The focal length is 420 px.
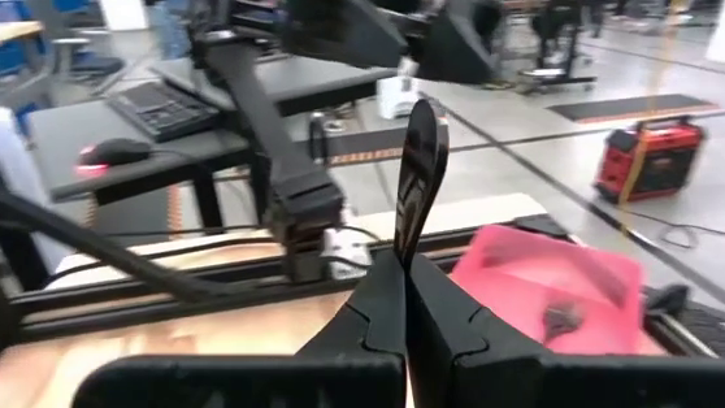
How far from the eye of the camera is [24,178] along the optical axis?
44.60 inches

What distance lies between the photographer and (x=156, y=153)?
2.664 ft

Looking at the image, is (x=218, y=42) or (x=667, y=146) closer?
(x=218, y=42)

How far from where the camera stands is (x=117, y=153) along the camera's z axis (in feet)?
2.518

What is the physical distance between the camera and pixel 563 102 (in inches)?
155.27

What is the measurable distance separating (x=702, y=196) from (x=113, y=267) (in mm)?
2939

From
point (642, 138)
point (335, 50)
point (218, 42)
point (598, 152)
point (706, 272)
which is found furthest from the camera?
point (598, 152)

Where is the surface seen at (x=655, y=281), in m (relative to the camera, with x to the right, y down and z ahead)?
(1.258, 0.332, 1.795)

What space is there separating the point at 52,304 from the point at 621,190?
252.0 cm

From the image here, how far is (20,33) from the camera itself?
2.193 m

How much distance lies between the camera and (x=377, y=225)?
69.0cm

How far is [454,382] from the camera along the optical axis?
0.205 ft

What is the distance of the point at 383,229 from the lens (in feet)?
2.222

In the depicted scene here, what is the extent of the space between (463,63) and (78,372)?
1.637 feet

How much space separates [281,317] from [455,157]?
262.9 centimetres

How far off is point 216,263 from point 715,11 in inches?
280.52

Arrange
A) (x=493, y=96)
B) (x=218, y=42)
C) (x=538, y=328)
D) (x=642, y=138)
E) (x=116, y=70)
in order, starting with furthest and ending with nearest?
(x=493, y=96) → (x=116, y=70) → (x=642, y=138) → (x=218, y=42) → (x=538, y=328)

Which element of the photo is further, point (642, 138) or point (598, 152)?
point (598, 152)

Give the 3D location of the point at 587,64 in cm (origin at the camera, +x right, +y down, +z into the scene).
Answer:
(258.7, -160.4, 478.5)

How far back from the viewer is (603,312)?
49.6 cm

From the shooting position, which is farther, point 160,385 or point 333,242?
point 333,242

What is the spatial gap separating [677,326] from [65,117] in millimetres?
1278

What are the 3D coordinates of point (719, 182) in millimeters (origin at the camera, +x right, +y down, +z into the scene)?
(2164, -131, 2529)
